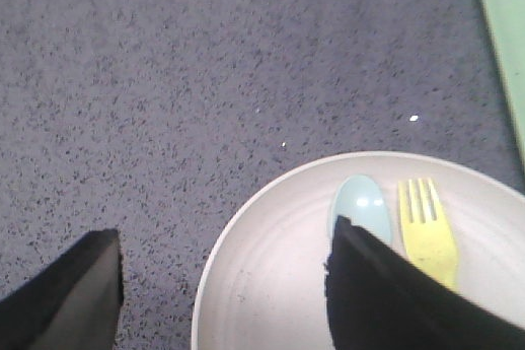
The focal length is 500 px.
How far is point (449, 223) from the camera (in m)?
0.280
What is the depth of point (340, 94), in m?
0.342
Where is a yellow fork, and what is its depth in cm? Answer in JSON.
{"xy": [428, 237], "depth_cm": 27.3}
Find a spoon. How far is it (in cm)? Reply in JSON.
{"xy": [358, 202], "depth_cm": 28.6}
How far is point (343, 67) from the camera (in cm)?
35.5
